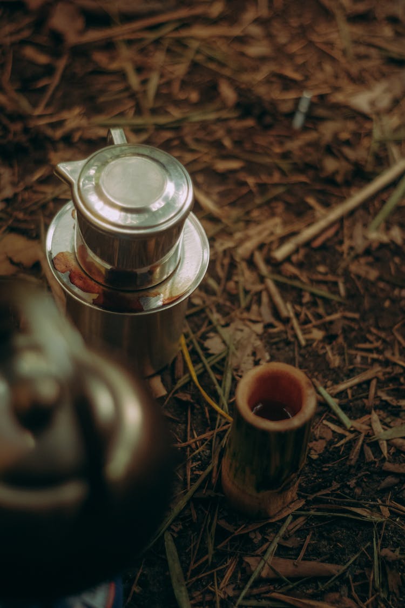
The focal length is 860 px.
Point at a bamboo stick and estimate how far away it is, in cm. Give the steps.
Location: (271, 287)
Endpoints: (254, 252), (286, 319)
Size in pixels = sqrt((286 - 254)**2 + (319 - 252)**2) = 74 px
Physical size ~ 5.2 cm
Depth = focal length * physical size / size in pixels = 860 * 5.2 / 74 = 60.4 cm
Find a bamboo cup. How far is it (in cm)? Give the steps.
Location: (268, 439)
Endpoints: (252, 514), (283, 363)
Size in pixels = sqrt((283 - 252)**2 + (514 - 363)**2) = 154 px
Physical size ~ 8.4 cm
Depth = focal length * physical size / size in pixels = 860 * 8.4 / 154 = 46.9 cm
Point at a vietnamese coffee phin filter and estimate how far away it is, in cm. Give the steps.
Location: (128, 249)
Endpoints: (119, 129), (142, 373)
Size in pixels = sqrt((142 - 119)**2 + (373 - 129)**2) = 245 px
Physical size ~ 13.9 cm
Depth = focal length * physical size / size in pixels = 860 * 13.9 / 245 = 48.8 cm
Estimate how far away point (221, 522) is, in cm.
49.9
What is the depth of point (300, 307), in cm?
60.0
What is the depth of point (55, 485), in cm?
35.0
